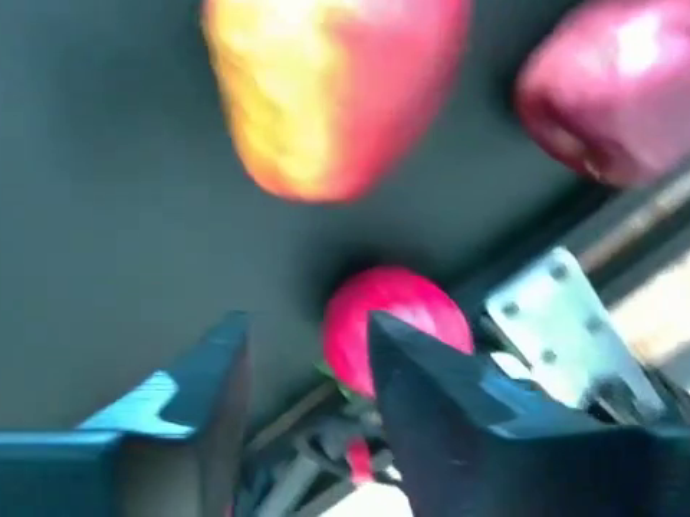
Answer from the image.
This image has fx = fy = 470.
Quick sanity check: is the fruit @ x=387, y=287 closer than 0.3 metres to the end effector tips? -> Yes
